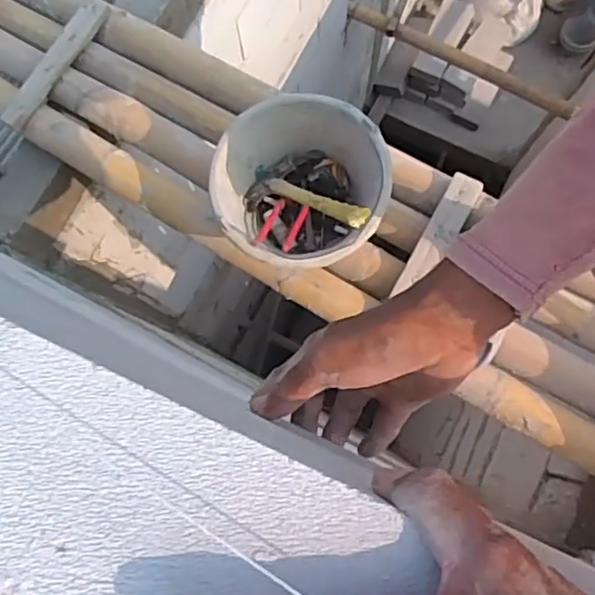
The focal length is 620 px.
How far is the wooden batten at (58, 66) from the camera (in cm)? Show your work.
Endpoints: (103, 2), (8, 125)
True span ≈ 27.8 cm
Apparent span = √((103 − 8)² + (125 − 2)²) = 155 px
Distance from the camera = focal length × true span ÷ apparent span = 620 × 27.8 ÷ 155 = 111.2 cm
